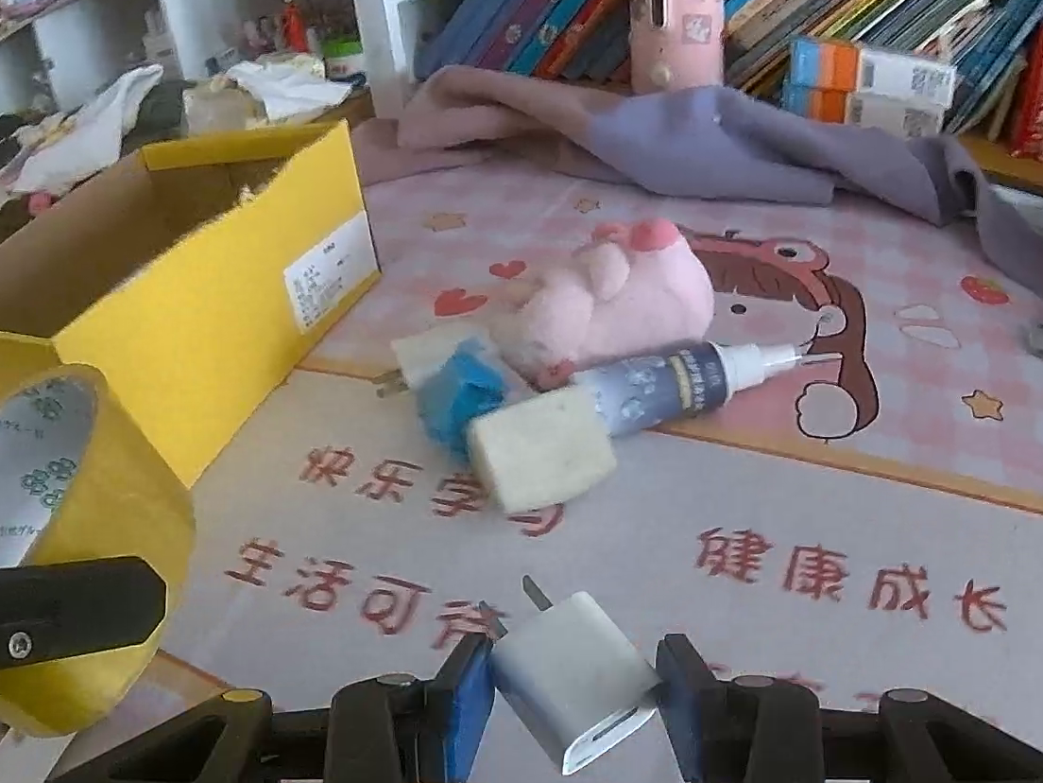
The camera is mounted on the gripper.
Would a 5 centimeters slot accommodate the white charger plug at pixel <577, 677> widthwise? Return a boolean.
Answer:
True
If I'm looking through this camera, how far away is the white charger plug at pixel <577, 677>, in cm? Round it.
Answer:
13 centimeters.
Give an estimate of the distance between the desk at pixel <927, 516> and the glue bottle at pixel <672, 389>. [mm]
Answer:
132 millimeters.
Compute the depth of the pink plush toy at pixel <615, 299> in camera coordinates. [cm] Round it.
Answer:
32 centimeters.
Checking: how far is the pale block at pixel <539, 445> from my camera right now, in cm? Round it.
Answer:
29 centimeters.
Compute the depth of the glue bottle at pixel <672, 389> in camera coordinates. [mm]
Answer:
319 millimeters.
